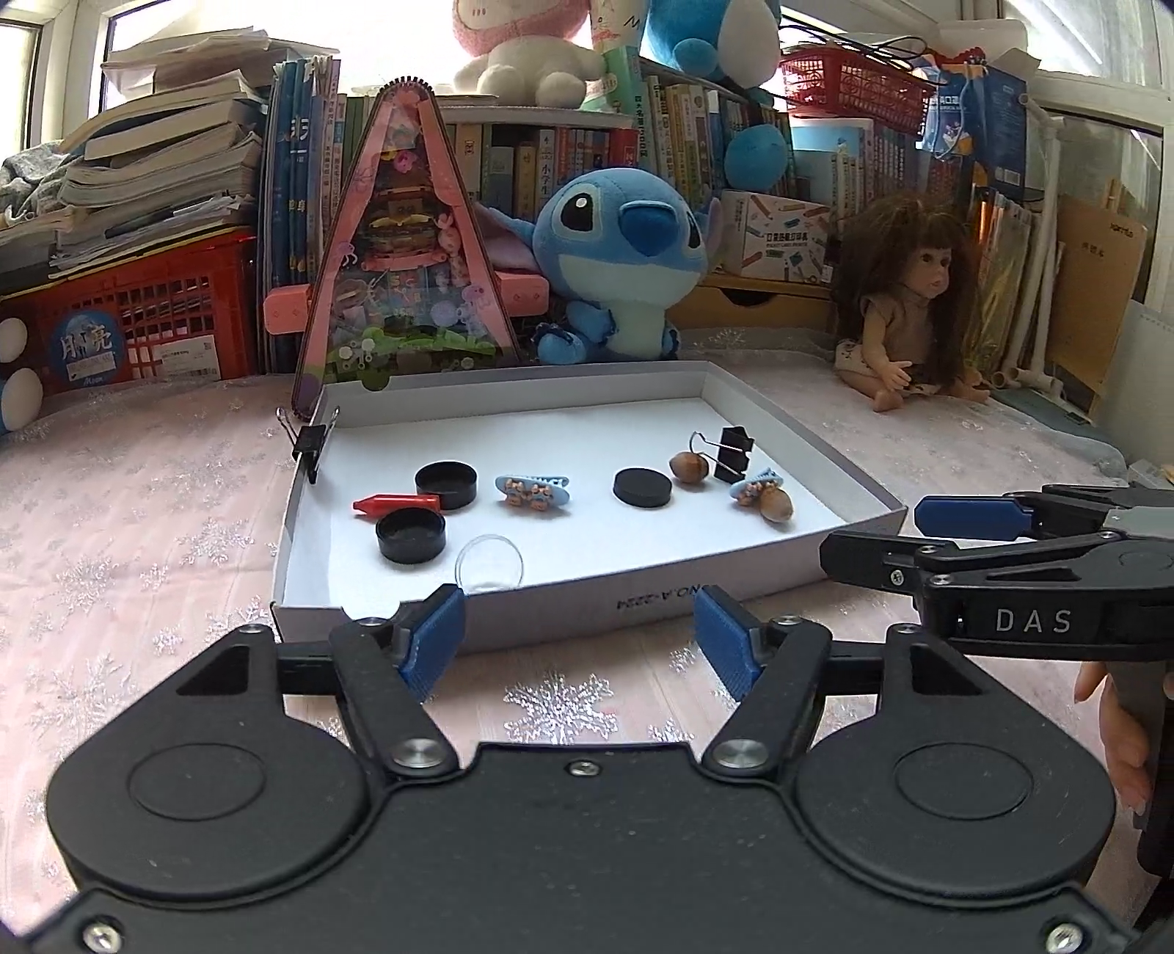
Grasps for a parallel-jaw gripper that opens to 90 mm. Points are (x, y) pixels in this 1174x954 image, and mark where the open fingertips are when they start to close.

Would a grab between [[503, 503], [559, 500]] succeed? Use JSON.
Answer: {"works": false, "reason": "finger_hits_object"}

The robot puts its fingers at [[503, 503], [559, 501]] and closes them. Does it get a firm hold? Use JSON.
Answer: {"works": false, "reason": "finger_hits_object"}

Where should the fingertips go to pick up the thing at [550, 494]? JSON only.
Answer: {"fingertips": [[545, 534], [557, 472]]}

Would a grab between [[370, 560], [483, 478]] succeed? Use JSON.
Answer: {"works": true}

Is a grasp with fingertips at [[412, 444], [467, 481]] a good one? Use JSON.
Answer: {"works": false, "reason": "finger_hits_object"}

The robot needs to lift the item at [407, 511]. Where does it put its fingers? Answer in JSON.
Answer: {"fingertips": [[357, 541], [484, 481]]}

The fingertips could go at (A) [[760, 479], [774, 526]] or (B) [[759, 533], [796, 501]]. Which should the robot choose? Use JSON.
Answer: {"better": "B", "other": "blocked"}

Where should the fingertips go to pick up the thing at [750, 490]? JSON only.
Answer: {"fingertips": [[742, 524], [795, 485]]}

